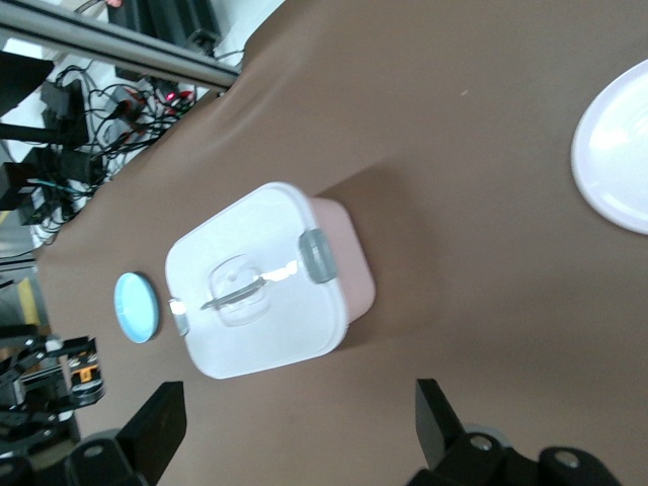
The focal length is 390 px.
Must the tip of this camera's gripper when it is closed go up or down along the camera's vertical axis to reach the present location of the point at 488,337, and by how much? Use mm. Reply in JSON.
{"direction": "down", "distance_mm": 66}

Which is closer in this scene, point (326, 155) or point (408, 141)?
point (408, 141)

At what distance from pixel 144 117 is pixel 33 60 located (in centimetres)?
24.8

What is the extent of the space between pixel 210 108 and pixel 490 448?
0.800m

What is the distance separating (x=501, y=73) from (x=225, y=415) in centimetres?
83.8

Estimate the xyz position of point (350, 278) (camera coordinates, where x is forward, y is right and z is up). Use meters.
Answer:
(0.537, 0.033, -0.047)

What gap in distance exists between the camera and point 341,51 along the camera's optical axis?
0.605 meters

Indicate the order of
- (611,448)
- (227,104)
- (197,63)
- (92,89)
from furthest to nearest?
(92,89), (227,104), (197,63), (611,448)

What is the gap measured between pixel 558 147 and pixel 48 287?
1570 mm

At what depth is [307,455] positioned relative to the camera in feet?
2.435

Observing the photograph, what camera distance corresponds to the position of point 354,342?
65.1 cm

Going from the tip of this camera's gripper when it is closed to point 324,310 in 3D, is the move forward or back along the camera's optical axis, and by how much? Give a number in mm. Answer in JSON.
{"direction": "forward", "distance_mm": 321}

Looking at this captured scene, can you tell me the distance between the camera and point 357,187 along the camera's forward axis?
24.22 inches

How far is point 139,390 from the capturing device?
3.540ft

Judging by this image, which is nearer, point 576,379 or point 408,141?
point 576,379

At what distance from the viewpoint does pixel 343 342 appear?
665mm

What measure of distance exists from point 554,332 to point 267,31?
0.648 metres

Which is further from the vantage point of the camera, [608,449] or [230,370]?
[230,370]

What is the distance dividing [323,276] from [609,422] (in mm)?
379

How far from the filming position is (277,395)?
2.523ft

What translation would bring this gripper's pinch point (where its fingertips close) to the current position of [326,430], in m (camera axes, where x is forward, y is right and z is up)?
(0.545, 0.011, -0.279)

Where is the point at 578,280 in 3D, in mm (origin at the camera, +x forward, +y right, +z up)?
(460, 298, -43)

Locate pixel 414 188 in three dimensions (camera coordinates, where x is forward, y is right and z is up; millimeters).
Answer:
(563, 127, 80)

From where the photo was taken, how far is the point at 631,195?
1.369 ft

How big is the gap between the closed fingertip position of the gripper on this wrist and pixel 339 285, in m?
0.326

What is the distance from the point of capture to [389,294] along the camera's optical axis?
60.5 centimetres

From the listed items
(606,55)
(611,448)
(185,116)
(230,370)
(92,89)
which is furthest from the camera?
(92,89)
